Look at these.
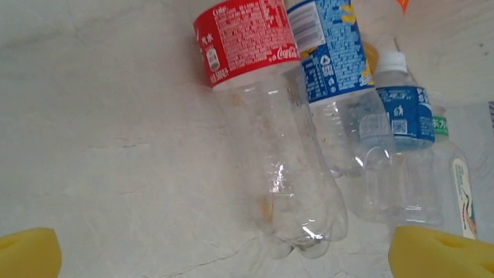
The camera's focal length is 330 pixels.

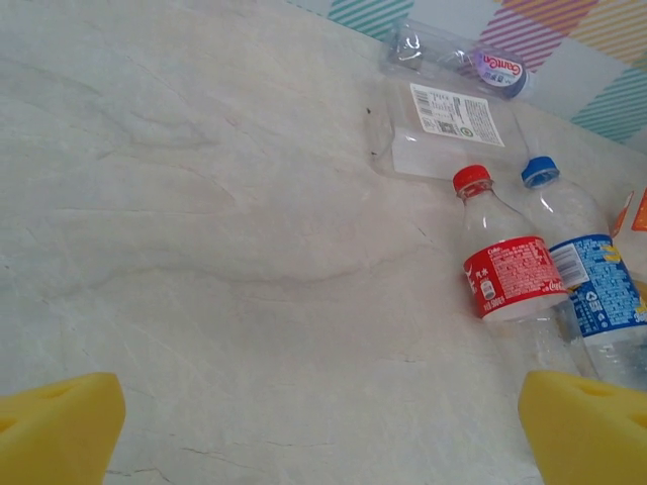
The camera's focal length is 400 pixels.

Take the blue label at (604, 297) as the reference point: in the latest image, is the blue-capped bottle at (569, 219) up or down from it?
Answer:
up
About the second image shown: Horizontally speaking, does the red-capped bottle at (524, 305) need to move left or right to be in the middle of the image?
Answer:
left
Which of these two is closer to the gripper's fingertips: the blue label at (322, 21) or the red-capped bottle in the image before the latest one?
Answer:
red-capped bottle
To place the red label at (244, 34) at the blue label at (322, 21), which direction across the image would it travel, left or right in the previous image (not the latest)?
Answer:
right
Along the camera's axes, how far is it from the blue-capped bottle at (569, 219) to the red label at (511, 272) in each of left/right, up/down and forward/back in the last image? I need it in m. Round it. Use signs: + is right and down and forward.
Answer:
[-0.08, 0.04, -0.06]
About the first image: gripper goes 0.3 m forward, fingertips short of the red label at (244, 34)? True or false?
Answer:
False.
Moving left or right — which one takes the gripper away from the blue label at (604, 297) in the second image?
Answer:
left
